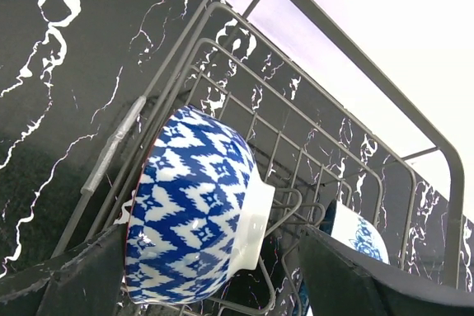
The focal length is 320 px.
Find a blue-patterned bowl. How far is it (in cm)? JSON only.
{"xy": [204, 201], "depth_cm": 14.0}
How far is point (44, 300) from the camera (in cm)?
7.8
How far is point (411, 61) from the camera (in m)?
0.315
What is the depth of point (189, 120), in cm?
15.8
